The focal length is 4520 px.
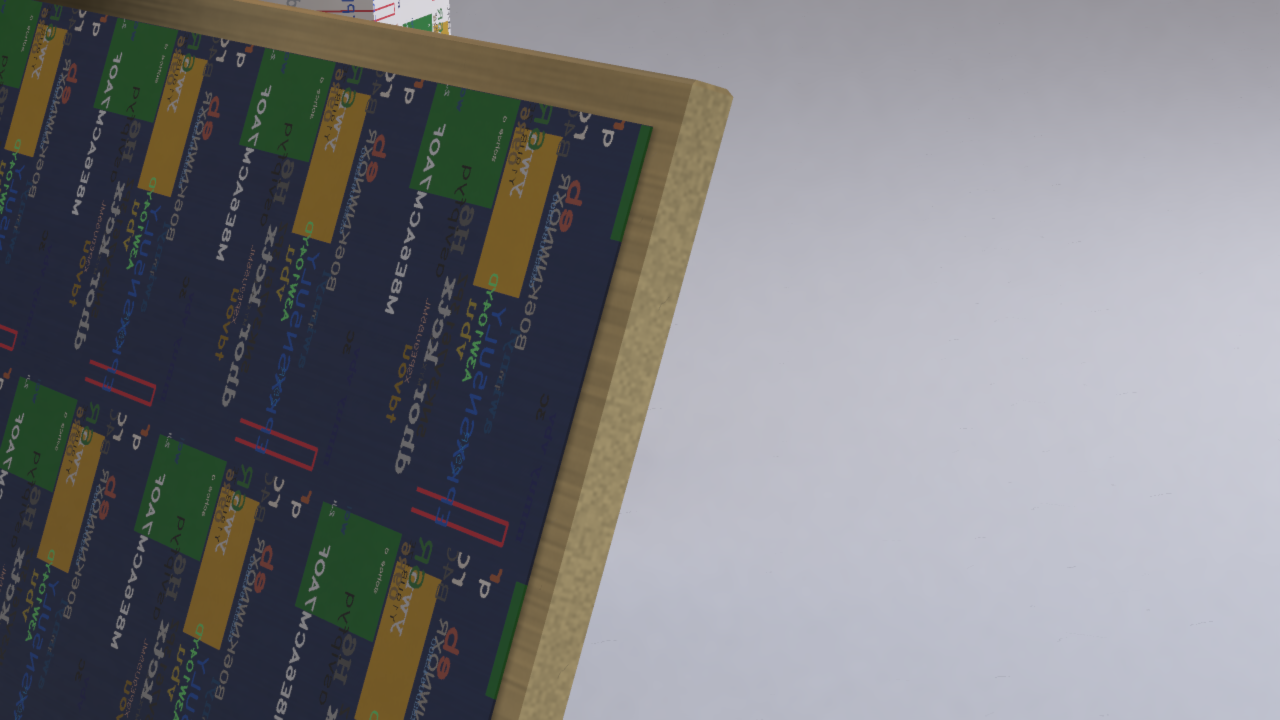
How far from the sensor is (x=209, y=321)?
874mm

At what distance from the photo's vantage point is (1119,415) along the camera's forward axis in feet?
4.811

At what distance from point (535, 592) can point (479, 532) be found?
0.079 ft

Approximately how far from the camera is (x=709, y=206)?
1.950 m

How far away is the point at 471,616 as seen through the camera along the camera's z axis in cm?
75.6

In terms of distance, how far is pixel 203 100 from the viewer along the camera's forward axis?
2.955ft

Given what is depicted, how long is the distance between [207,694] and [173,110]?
0.136 metres

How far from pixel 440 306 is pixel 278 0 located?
46.1 centimetres

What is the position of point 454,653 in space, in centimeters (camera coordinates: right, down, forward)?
(-3.1, 4.9, 75.9)

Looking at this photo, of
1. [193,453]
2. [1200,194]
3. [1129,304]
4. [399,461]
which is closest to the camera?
[399,461]

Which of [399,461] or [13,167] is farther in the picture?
[13,167]

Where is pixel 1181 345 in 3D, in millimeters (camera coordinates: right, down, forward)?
(190, -5, 1583)

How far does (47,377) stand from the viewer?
93.7 centimetres

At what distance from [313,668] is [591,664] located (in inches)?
14.86

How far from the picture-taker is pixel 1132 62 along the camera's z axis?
2384 mm

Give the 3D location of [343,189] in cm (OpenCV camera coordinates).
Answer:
(-5.5, -3.2, 83.6)

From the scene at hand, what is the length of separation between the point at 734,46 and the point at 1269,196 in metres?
0.669

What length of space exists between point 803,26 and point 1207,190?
2.333 ft

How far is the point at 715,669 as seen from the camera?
1166mm

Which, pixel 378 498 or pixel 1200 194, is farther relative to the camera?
pixel 1200 194

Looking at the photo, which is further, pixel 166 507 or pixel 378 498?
pixel 166 507

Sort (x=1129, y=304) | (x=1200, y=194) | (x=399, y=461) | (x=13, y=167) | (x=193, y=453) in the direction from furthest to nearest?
(x=1200, y=194) → (x=1129, y=304) → (x=13, y=167) → (x=193, y=453) → (x=399, y=461)

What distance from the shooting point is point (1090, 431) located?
1.443 meters
